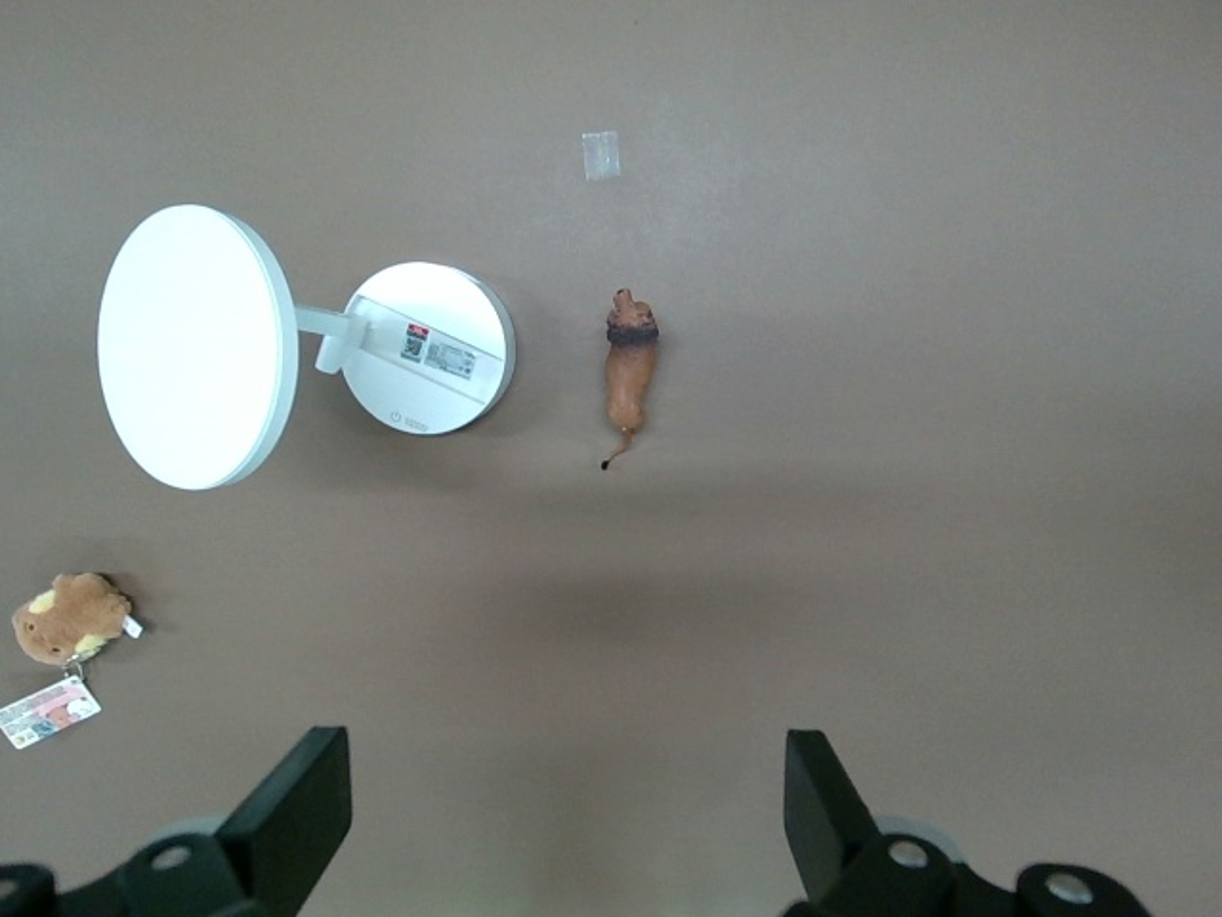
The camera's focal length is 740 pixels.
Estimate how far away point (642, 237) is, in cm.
51.7
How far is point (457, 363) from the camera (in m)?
0.516
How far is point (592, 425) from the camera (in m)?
0.544
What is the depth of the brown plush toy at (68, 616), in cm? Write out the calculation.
True size: about 5.7 cm
Opposite edges: (48, 592), (97, 650)
Size in the image = sqrt((97 - 48)^2 + (650 - 592)^2) = 76 px
Distance = focal length * true size / size in the image = 740 * 5.7 / 76 = 55.5 cm
